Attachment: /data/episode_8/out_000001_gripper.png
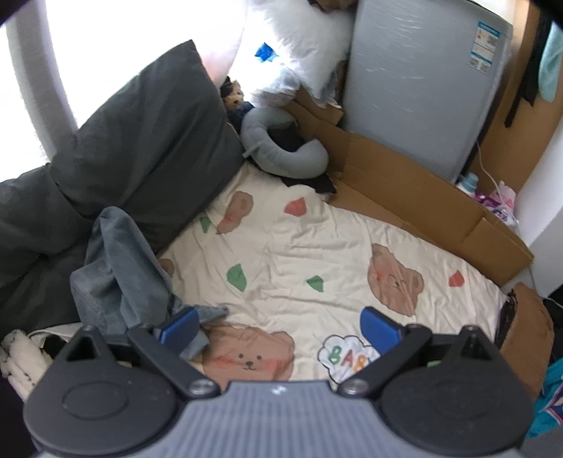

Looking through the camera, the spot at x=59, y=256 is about 43.3 cm away.
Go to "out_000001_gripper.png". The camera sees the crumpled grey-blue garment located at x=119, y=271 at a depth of 44.9 cm.
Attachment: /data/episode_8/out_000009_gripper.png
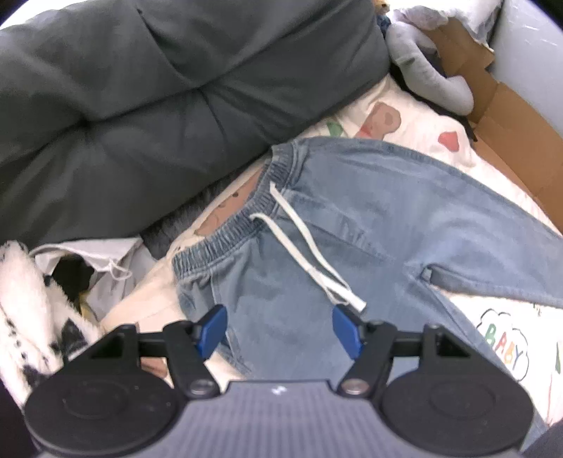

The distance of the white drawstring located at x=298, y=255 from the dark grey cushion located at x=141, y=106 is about 30.6 cm.
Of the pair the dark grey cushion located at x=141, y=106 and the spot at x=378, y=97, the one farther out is the spot at x=378, y=97.
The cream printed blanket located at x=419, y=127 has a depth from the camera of 44.4 cm.
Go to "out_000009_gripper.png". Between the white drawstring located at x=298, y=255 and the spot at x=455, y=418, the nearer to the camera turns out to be the spot at x=455, y=418.
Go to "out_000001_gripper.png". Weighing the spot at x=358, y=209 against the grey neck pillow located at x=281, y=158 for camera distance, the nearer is the grey neck pillow located at x=281, y=158.
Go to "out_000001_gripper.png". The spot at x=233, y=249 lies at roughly 70.9 cm from the camera.
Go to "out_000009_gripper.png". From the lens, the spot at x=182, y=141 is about 33.7 cm away.
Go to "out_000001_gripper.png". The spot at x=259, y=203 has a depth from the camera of 74.5 cm.
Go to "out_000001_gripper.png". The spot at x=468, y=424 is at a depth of 3.8 cm.
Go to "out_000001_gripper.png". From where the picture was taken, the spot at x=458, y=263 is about 71.6 cm away.
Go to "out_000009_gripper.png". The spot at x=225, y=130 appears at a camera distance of 37.4 cm.
